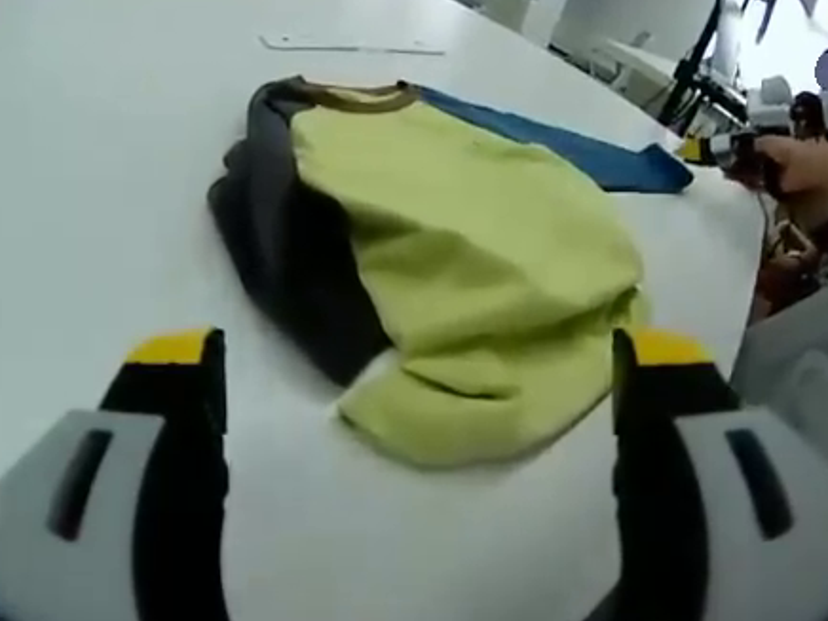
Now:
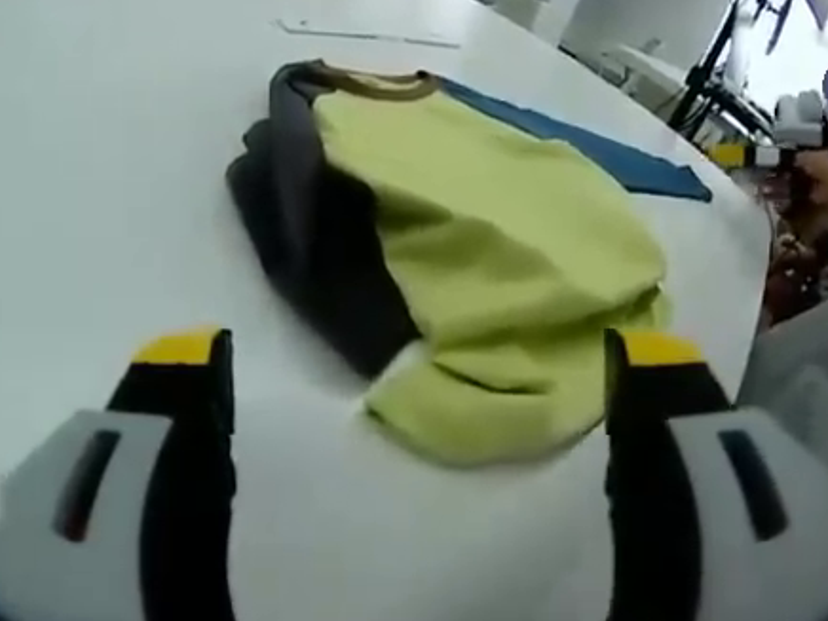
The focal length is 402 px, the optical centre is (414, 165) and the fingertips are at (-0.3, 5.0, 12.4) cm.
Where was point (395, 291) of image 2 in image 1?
[368, 302]
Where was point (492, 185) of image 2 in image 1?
[465, 193]
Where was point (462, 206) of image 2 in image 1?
[431, 217]
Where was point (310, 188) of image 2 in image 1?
[283, 207]
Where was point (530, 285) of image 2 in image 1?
[501, 292]
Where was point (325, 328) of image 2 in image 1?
[301, 339]
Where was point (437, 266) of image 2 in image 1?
[409, 276]
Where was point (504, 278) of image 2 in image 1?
[474, 285]
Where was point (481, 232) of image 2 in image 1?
[450, 242]
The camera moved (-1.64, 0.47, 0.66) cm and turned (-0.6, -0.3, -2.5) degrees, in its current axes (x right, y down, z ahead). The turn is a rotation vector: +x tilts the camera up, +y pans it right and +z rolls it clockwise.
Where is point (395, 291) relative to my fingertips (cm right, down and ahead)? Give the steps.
Same point in image 1: (368, 302)
Lens distortion: small
With the camera's turn undone = (368, 302) rotated by (0.6, 0.3, 2.5) degrees = (364, 295)
Shift in x = 364 − 395 = -31 px
Pixels from centre = 364 − 414 = -50 px
Depth = (focal length × move right − pixels from centre × move ahead) / shift = (402 × (-1.64) − (-50) × 0.66) / (-31) = (-659.28 − (-33)) / (-31) = -626.28 / (-31) = 20.2 cm
Right of the camera ≈ -1.0 cm
Down from the camera ≈ 6.6 cm
From the fingertips = (right, down, depth) − fingertips = (-1.0, 6.6, 20.2) − (-0.3, 5.0, 12.4) = (-0.7, 1.6, 7.8) cm
Between the fingers? no
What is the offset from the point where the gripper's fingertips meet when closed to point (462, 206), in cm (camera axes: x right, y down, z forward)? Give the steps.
Same point in image 1: (431, 217)
Lens distortion: small
With the camera's turn undone = (431, 217) rotated by (0.6, 0.3, 2.5) degrees = (431, 213)
Shift in x = 431 − 462 = -31 px
Pixels from centre = 431 − 414 = 17 px
Depth = (focal length × move right − pixels from centre × move ahead) / shift = (402 × (-1.64) − 17 × 0.66) / (-31) = (-659.28 − 11.22) / (-31) = -670.5 / (-31) = 21.6 cm
Right of the camera = (x − centre x) × depth / focal length = (462 − 414) × 21.6 / 402 = 2.6 cm
Down from the camera = (y − centre y) × depth / focal length = (206 − 165) × 21.6 / 402 = 2.2 cm
From the fingertips = (right, down, depth) − fingertips = (2.6, 2.2, 21.6) − (-0.3, 5.0, 12.4) = (2.9, -2.8, 9.2) cm
Between the fingers? no
